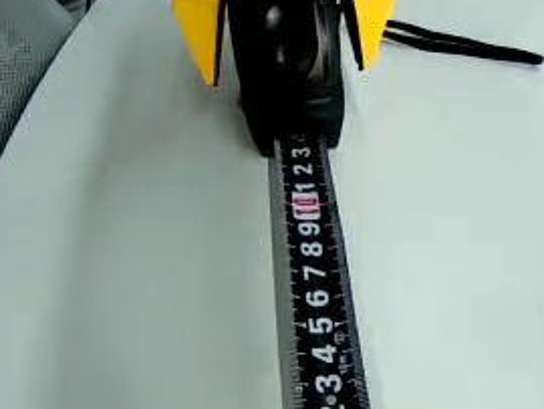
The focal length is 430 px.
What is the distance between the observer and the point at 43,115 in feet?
0.834

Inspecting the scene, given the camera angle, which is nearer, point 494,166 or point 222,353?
point 222,353

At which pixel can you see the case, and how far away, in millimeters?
(289, 33), 157 millimeters

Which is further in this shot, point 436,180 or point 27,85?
point 27,85

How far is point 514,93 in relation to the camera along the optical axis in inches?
8.29

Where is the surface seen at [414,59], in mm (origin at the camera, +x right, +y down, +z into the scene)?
(81, -89, 235)

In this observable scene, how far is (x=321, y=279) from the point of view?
0.475 feet

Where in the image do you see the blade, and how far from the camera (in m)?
[313, 307], 0.138 m

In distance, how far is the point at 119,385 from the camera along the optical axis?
0.461ft

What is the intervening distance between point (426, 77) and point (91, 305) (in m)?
0.205

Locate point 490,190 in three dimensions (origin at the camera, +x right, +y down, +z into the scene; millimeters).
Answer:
(96, -8, 171)

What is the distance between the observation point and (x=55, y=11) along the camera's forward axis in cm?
33.3

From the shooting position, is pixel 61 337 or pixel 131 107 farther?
pixel 131 107

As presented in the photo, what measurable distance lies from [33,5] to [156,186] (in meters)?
0.265

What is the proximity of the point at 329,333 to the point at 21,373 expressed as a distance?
0.131m

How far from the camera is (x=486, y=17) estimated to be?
0.268 metres

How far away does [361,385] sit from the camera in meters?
0.120

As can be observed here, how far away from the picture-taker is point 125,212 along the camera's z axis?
18.9 centimetres

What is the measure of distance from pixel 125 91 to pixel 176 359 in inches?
6.88
